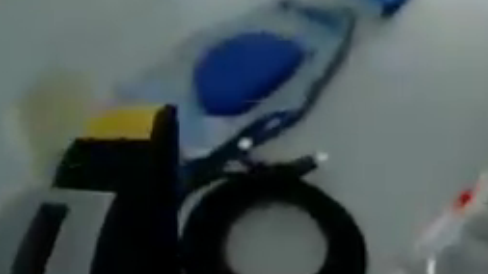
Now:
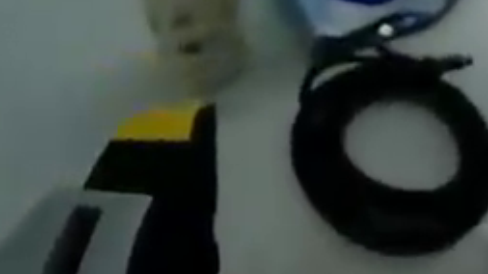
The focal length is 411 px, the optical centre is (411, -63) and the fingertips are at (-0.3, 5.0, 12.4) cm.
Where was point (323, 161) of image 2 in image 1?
[208, 270]
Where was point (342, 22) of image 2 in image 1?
[210, 139]
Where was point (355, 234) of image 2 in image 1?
out of view
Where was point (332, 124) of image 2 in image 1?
[210, 240]
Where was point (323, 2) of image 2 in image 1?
[194, 121]
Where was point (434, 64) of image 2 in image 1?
[291, 169]
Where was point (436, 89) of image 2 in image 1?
[300, 189]
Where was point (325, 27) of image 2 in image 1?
[193, 150]
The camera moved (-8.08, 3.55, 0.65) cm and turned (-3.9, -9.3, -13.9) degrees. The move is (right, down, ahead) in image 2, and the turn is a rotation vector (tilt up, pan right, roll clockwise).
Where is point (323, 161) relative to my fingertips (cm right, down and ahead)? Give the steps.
Same point in image 1: (208, 270)
Lens distortion: too large to triangulate
Depth by eye ≈ 16.7 cm
Right of the camera ≈ -4.1 cm
Down from the camera ≈ 10.4 cm
Offset = (right, down, depth) − fingertips = (-4.1, 10.4, 16.7) − (-0.3, 5.0, 12.4) = (-3.8, 5.4, 4.3) cm
Between the fingers? no
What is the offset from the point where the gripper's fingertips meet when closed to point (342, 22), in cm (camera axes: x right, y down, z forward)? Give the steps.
Same point in image 1: (210, 139)
Lens distortion: too large to triangulate
Depth by eye ≈ 25.5 cm
Right of the camera ≈ -4.4 cm
Down from the camera ≈ 5.4 cm
Offset = (right, down, depth) − fingertips = (-4.4, 5.4, 25.5) − (-0.3, 5.0, 12.4) = (-4.1, 0.4, 13.1) cm
Between the fingers? no
